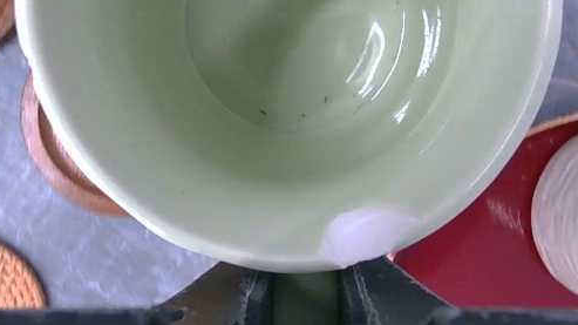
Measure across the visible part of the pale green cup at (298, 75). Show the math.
Real size ≈ 8.6 cm
Opposite edges: (34, 75), (549, 75)
Apparent size = 549 - 34 = 515 px
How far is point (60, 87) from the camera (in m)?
0.08
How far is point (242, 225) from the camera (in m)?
0.10
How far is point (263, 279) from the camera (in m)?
0.09
